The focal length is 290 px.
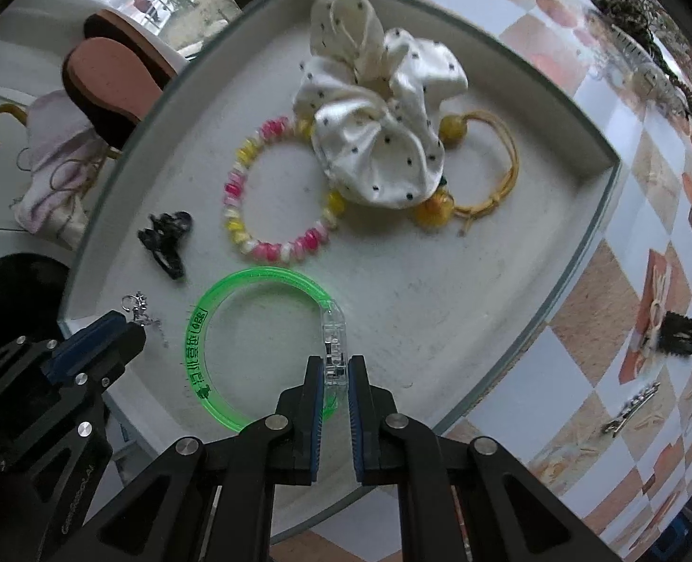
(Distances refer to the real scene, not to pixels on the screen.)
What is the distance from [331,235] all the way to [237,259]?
1.97 inches

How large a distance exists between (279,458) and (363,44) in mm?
153

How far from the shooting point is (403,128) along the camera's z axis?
0.10 meters

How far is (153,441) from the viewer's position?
5.17 inches

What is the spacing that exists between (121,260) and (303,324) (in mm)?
140

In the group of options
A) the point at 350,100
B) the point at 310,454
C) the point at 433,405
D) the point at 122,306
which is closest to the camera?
the point at 310,454

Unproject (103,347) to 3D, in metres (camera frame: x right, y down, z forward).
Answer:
(-0.117, 0.031, 0.102)

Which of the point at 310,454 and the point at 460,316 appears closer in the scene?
the point at 310,454

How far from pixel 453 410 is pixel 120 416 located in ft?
0.63

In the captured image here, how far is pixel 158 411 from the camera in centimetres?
15.3

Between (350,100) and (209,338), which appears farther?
(209,338)

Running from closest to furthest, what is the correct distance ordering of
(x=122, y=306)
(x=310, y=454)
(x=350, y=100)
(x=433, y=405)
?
(x=310, y=454) → (x=350, y=100) → (x=433, y=405) → (x=122, y=306)

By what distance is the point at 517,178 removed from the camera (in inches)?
4.86

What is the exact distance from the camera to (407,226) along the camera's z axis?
13.0 cm

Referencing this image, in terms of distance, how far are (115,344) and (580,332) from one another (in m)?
0.25

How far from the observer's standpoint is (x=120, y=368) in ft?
0.34

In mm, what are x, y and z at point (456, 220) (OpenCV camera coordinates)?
(52, -28, 128)

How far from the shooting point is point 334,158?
10.6 cm

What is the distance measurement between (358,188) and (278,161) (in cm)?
5.5

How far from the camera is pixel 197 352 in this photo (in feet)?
0.40

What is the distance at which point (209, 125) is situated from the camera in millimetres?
144

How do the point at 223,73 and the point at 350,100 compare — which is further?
the point at 223,73

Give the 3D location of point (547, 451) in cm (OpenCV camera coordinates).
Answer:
(12.7, 10.3, 12.5)
